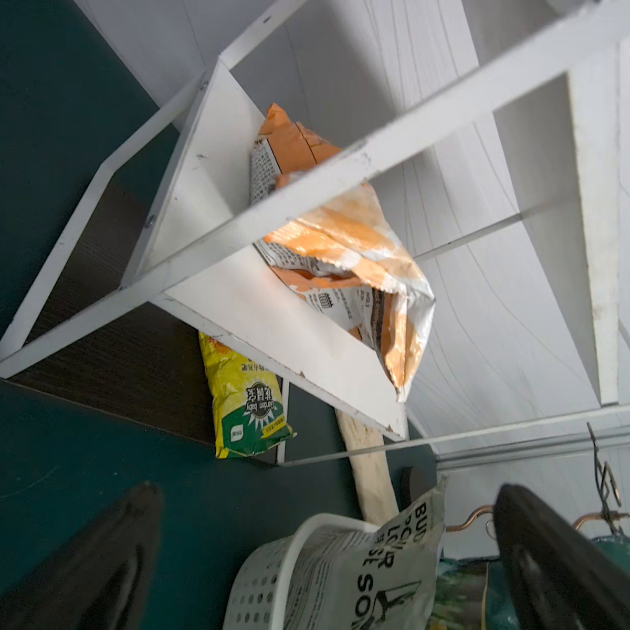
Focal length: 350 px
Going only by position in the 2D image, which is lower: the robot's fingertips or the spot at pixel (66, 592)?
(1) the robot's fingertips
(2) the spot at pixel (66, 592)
(2)
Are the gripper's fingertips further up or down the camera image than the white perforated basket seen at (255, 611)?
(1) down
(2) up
(2)
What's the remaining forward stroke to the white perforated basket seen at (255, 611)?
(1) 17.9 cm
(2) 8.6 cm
(2)
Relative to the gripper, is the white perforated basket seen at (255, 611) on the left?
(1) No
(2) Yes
(2)
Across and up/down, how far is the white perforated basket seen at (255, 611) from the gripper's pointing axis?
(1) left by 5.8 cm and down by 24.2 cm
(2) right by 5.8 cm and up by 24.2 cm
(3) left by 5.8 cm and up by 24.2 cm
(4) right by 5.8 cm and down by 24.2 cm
(1)
